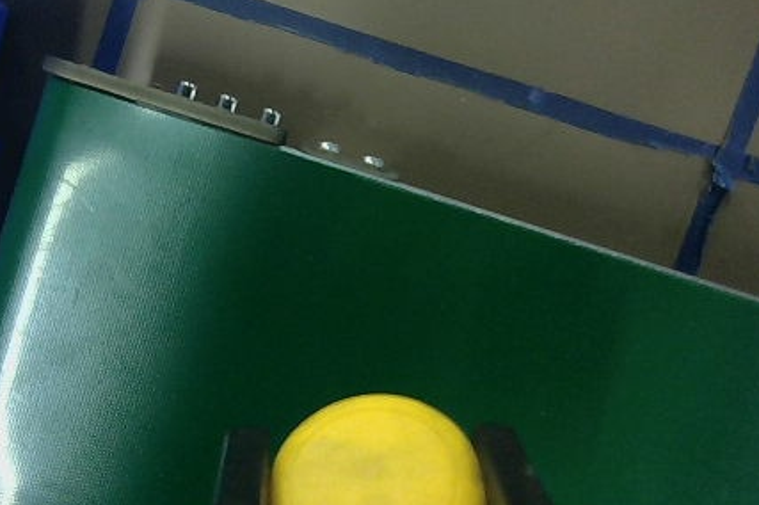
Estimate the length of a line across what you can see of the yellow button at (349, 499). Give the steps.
Actual size ≈ 3.6 cm
Endpoints: (271, 499), (484, 499)
Apparent size = 484 - 271 = 213 px
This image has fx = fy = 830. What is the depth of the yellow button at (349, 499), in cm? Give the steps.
Distance from the camera = focal length · actual size / apparent size = 830 · 3.6 / 213 = 14.0 cm
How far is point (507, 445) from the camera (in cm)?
14.2
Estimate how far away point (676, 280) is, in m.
0.261
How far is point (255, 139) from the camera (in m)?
0.260
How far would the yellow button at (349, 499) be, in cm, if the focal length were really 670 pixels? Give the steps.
Distance from the camera = focal length · actual size / apparent size = 670 · 3.6 / 213 = 11.3 cm
